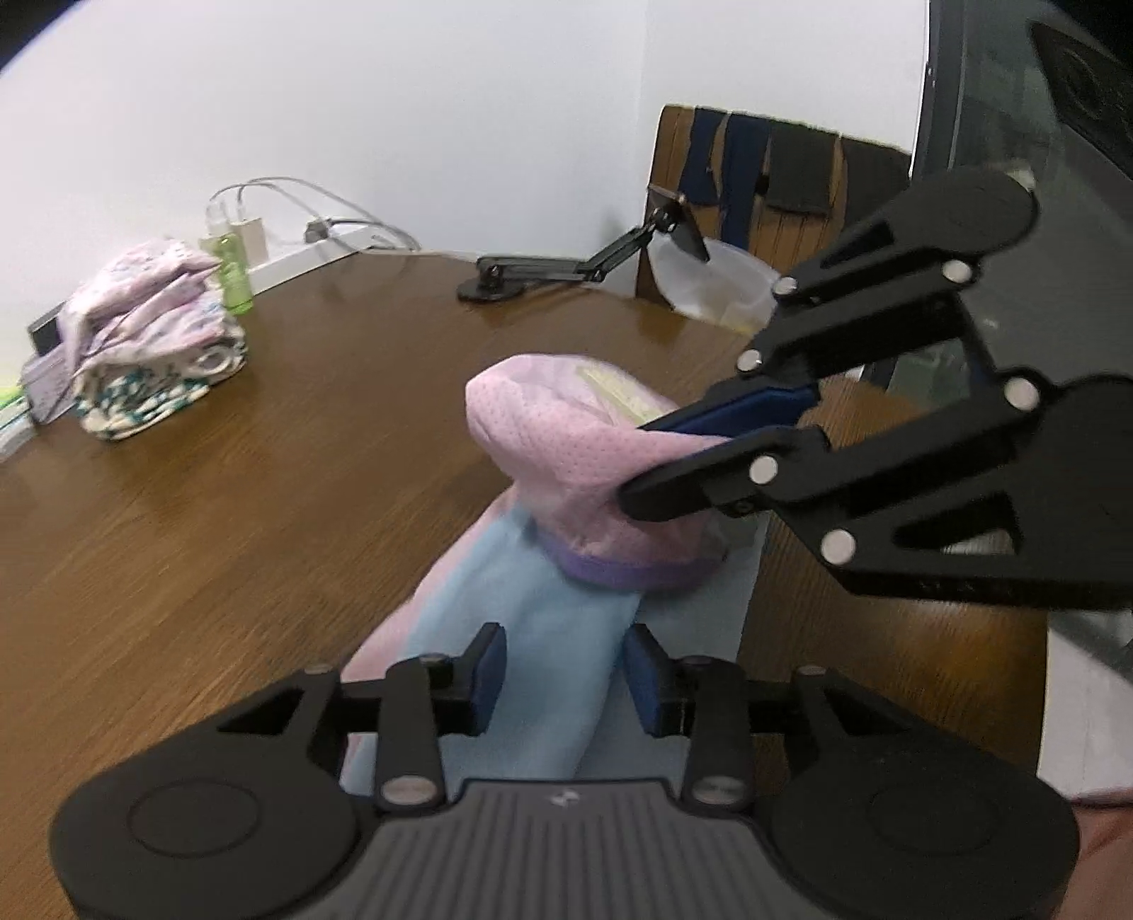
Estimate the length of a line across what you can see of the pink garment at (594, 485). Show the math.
Physical size ~ 7.5 cm
Edges: (592, 580), (597, 362)
Size in the image = sqrt((597 - 592)**2 + (580 - 362)**2) = 218 px
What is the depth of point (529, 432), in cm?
15.4
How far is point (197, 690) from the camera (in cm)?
16.3
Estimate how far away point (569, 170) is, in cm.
83.3
